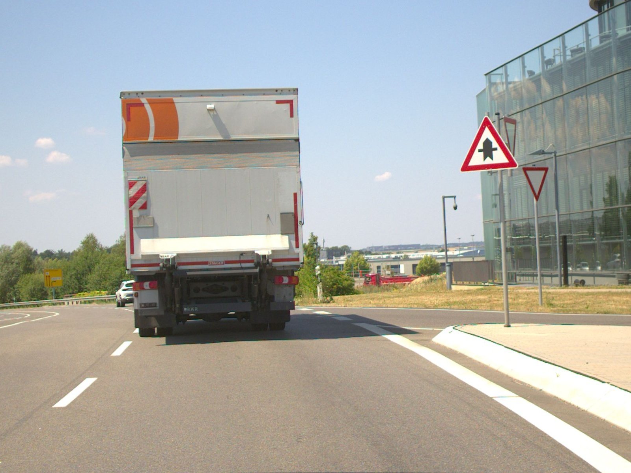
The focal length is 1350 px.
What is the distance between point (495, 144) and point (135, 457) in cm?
1007

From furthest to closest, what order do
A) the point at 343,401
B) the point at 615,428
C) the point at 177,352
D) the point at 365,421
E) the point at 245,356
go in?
the point at 177,352
the point at 245,356
the point at 343,401
the point at 365,421
the point at 615,428

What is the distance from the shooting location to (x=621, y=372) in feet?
40.9

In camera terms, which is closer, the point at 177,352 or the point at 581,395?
the point at 581,395

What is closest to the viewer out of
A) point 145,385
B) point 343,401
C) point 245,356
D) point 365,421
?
point 365,421

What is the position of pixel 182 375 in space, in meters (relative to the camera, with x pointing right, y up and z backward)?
(-1.49, -1.54, -15.12)

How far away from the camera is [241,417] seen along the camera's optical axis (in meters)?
11.0

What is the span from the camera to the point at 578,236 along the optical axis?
46501 millimetres

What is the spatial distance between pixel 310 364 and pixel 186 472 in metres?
7.12

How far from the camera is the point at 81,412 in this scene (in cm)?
1187

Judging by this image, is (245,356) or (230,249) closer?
(245,356)

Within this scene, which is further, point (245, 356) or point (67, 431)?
point (245, 356)

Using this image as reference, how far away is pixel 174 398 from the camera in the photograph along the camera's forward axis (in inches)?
499

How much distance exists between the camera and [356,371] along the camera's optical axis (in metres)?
14.7

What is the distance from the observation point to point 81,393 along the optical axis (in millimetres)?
13306

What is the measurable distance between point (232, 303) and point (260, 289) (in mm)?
440

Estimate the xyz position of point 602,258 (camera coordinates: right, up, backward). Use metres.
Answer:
(10.58, -0.80, -49.56)

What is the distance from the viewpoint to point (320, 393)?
41.6 feet

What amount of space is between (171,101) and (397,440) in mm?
10195

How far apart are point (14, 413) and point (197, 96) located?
25.7 feet

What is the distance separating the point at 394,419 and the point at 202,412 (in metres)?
1.80

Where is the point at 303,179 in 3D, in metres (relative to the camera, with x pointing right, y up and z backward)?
(-0.17, 0.80, -18.99)

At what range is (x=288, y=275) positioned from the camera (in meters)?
20.1
